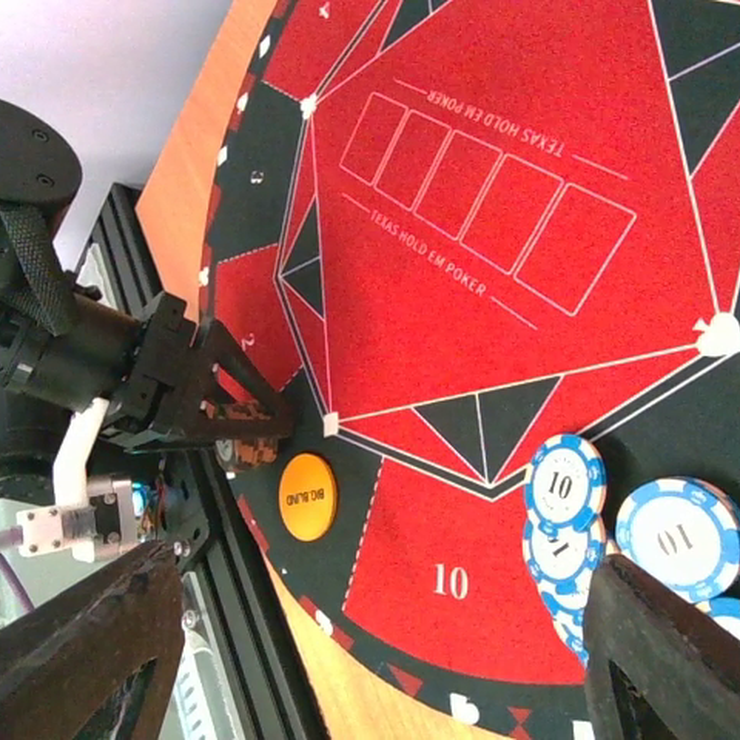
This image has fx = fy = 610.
**Question:** Is the blue disc @ (568, 484) located on the left relative to the gripper in this image? Write 1 for yes and 0 for no.
**Answer:** 0

**Question:** How much more forward travel do the fingers need to be level with the blue disc @ (568, 484)? Roughly is fine. Don't use digits.
**Answer:** one hundred twelve millimetres

